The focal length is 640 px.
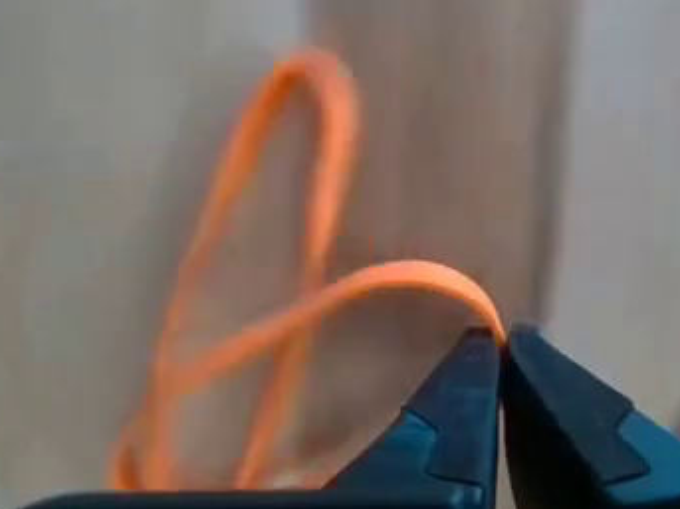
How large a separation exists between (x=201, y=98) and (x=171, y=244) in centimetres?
2.4

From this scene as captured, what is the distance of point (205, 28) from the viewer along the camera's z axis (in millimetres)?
99

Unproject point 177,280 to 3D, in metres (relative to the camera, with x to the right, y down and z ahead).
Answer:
(-0.026, 0.004, 0.110)

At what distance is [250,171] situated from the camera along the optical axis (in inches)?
4.11

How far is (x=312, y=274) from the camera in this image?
0.109 meters

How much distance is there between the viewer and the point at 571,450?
6.3 centimetres

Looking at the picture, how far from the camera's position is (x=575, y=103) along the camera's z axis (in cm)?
10.1

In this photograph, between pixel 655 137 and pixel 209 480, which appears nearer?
pixel 655 137

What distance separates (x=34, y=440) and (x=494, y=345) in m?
0.081

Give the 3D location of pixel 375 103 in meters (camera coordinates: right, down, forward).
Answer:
(0.006, -0.024, 0.101)

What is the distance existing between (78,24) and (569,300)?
89 mm

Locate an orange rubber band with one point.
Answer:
(264, 311)

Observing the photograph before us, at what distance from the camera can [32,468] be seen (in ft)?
0.398

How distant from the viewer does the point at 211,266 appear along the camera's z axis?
0.109 meters

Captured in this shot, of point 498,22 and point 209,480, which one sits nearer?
point 498,22

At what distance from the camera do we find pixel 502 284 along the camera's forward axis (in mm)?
110

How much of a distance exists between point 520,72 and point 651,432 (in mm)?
60
